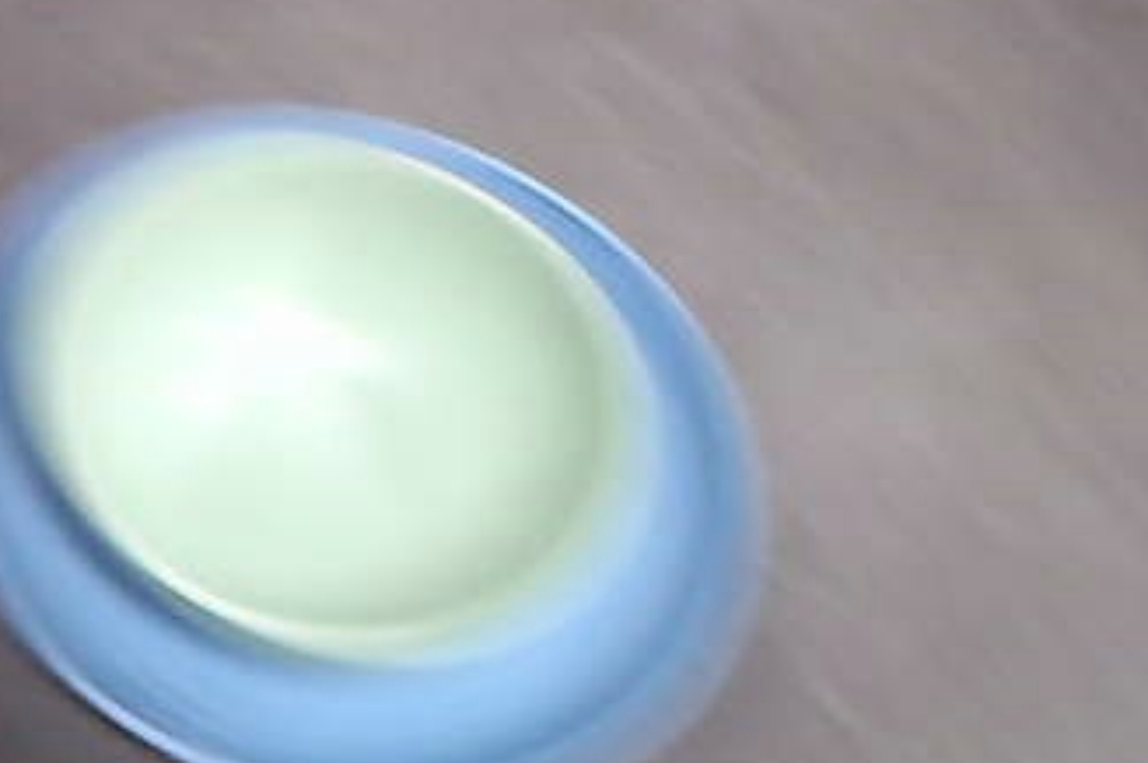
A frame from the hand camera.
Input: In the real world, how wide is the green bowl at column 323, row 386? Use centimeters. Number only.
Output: 14.7
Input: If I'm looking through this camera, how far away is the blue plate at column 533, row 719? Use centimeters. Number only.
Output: 39.2
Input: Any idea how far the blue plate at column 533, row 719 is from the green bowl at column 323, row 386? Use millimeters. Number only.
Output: 107
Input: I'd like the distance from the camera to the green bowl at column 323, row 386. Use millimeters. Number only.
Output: 421
